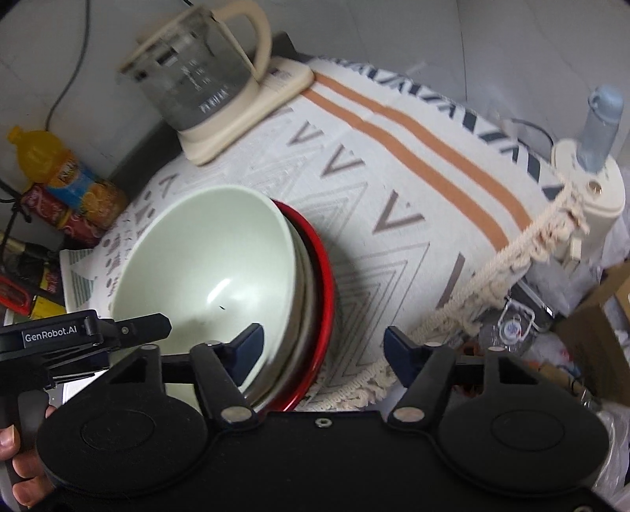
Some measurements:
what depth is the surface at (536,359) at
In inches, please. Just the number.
24.2
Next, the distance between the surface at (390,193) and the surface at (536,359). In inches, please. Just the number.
28.2
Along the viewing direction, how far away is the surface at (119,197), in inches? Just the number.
16.8
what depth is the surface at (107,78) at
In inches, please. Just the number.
12.8
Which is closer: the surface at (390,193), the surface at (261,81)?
surface at (390,193)
